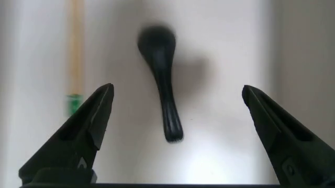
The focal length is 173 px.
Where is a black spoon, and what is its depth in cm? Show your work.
Location: (163, 83)
Endpoints: (155, 25), (164, 132)
Size in the image = √((164 - 155)² + (132 - 25)²) = 107 px
Physical size ≈ 13.8 cm
Depth = focal length × physical size / size in the image = 173 × 13.8 / 107 = 22.3 cm
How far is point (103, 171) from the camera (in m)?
0.222
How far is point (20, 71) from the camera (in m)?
0.216
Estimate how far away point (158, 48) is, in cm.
21.1
